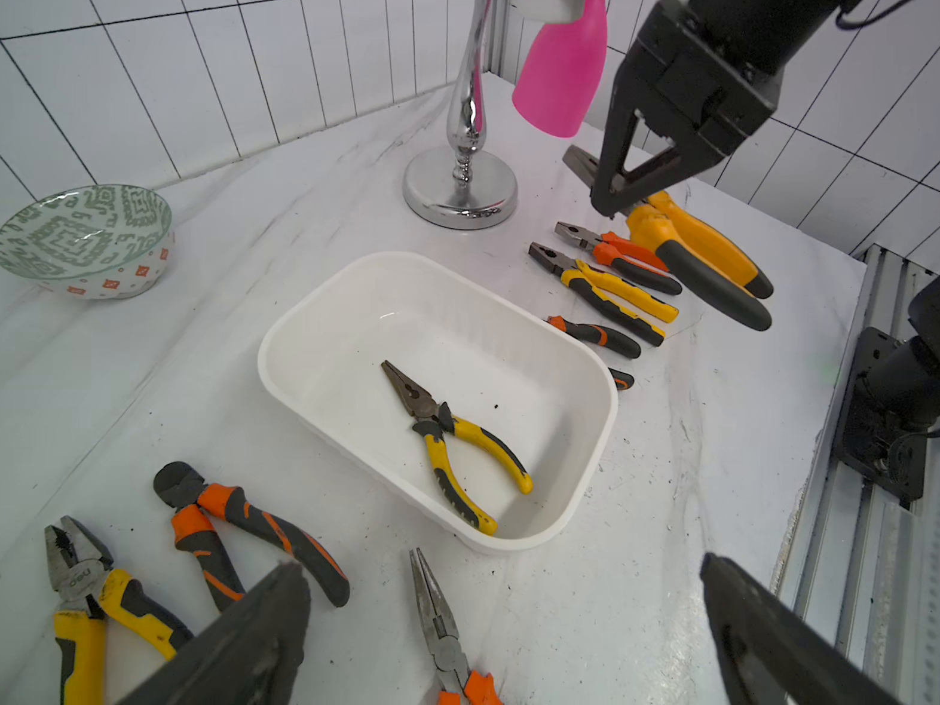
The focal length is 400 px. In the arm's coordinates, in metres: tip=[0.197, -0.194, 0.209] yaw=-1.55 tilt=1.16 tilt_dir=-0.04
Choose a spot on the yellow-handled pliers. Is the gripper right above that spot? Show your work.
Yellow-handled pliers: at (432, 414)
Where the gripper would land: (454, 648)
Gap right in the picture ≈ -0.025 m
Gap up in the picture ≈ 0.141 m
Picture right, in the arm's axes = (cos(yaw), sin(yaw)) = (cos(-1.55), sin(-1.55)) = (0.021, -1.000)
Picture up, in the arm's axes = (-sin(yaw), cos(yaw)) = (1.000, 0.021)
Move = gap right × picture right + gap up × picture up = -0.025 × (0.021, -1.000) + 0.141 × (1.000, 0.021) = (0.140, 0.028) m
New position = tip + move = (0.197, -0.194) + (0.140, 0.028) = (0.337, -0.166) m
Length of the move = √(0.140² + 0.028²) = 0.143 m
Lined up (within 0.02 m)? 0.143 ≥ 0.02, so no
